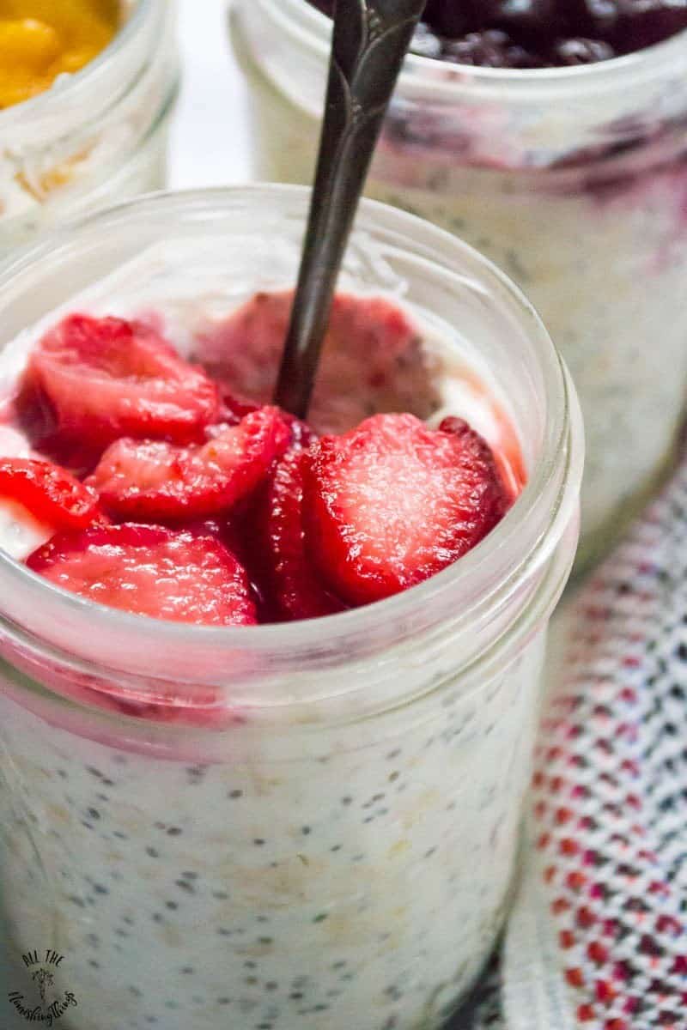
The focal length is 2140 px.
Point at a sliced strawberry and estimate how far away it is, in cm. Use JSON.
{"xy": [346, 361], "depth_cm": 28.0}
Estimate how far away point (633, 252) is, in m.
0.30
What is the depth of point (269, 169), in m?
0.32
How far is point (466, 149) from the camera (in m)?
0.29
